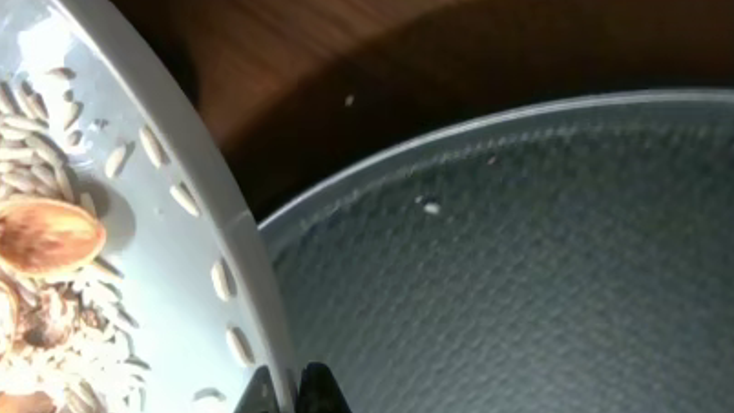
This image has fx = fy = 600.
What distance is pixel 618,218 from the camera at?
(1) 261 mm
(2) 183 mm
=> 2
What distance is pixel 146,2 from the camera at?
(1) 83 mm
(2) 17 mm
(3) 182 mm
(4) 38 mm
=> 3
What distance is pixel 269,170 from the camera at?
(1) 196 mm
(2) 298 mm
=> 1
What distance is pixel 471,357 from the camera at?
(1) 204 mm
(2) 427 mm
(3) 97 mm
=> 1
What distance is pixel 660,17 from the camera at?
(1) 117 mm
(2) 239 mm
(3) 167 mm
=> 3
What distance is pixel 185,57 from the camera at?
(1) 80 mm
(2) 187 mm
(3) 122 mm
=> 2
